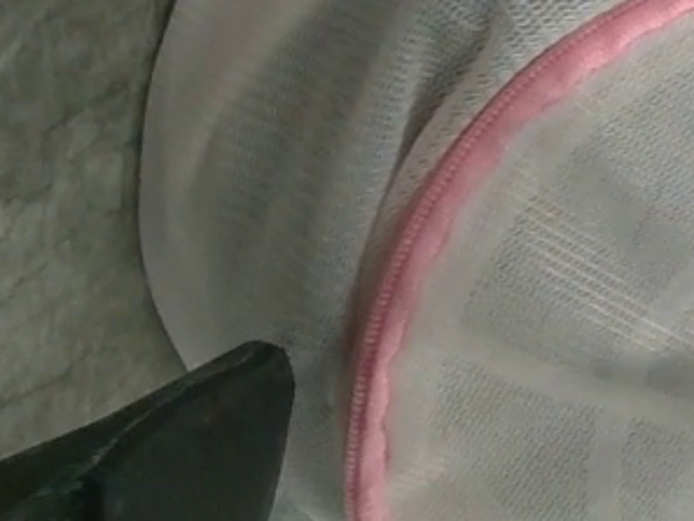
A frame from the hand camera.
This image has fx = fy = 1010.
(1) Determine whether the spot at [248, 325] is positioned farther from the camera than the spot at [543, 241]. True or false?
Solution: true
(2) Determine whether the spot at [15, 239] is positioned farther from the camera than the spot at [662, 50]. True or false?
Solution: true
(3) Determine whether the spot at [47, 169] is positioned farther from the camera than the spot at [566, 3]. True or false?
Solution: true
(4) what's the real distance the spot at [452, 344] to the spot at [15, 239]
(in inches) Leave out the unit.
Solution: 3.2
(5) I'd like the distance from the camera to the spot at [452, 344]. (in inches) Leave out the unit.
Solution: 5.7
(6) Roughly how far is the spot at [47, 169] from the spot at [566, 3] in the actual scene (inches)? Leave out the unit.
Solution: 3.8
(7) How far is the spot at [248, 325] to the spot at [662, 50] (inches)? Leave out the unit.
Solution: 3.4
